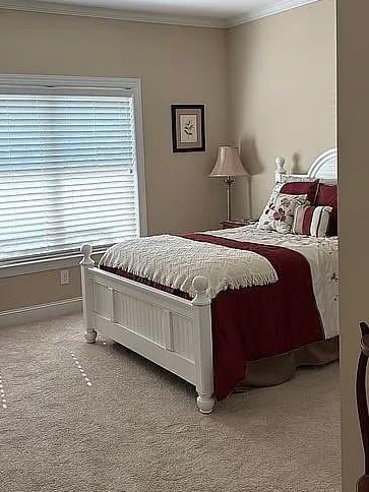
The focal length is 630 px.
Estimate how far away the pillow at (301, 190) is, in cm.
509.0
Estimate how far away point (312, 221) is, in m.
4.703
